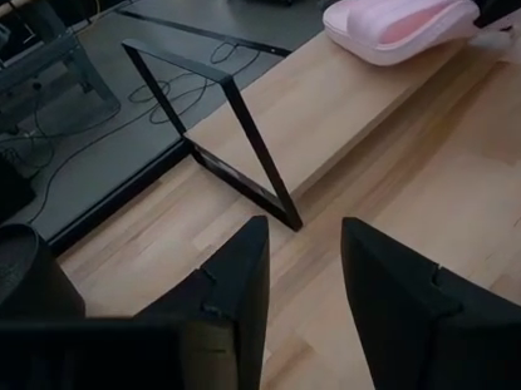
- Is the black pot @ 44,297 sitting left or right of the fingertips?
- left
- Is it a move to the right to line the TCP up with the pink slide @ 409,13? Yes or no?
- yes
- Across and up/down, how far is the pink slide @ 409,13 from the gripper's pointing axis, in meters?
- 0.14 m right and 0.06 m up
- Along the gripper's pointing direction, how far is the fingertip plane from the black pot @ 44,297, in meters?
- 0.20 m
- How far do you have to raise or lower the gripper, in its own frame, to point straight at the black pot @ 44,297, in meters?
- 0.17 m down
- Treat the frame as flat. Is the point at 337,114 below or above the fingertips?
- above
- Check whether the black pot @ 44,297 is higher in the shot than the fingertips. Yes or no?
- no
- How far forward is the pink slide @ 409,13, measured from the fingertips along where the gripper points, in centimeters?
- 37 cm
